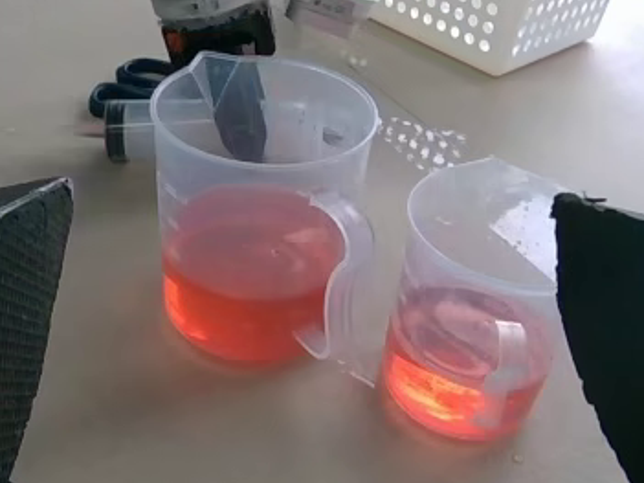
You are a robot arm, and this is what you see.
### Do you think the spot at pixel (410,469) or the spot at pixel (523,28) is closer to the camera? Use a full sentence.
Depth-wise, of the spot at pixel (410,469) and the spot at pixel (523,28), the nearer is the spot at pixel (410,469).

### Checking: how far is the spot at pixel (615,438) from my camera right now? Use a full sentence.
The distance between the lens and the spot at pixel (615,438) is 8.8 cm.

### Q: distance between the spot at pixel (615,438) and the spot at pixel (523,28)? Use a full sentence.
The distance of the spot at pixel (615,438) from the spot at pixel (523,28) is about 47.8 cm.

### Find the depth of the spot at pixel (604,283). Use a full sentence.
The picture puts the spot at pixel (604,283) at a depth of 9.1 cm.

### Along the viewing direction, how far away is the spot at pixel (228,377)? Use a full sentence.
From where the picture was taken, the spot at pixel (228,377) is about 29.2 cm away.

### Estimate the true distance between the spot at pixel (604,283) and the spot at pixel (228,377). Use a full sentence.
As the crow flies, the spot at pixel (604,283) to the spot at pixel (228,377) is 21.8 cm.

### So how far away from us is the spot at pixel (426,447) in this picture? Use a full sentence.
The spot at pixel (426,447) has a depth from the camera of 27.6 cm.

